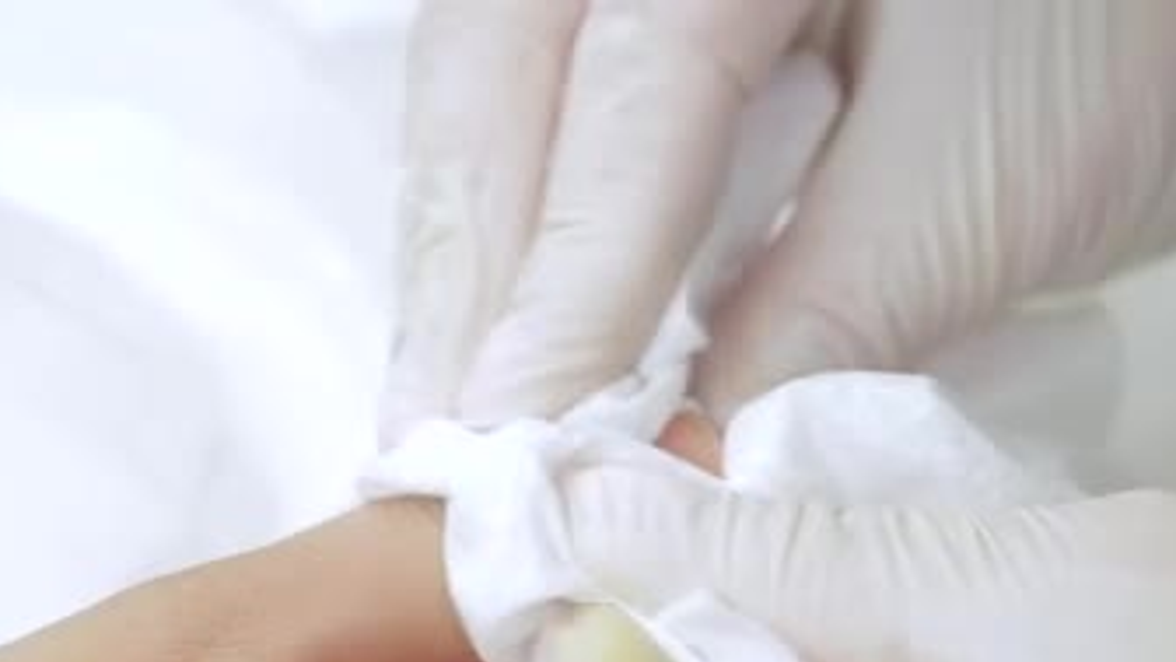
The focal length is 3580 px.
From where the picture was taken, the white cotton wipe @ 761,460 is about 34.7 cm away.
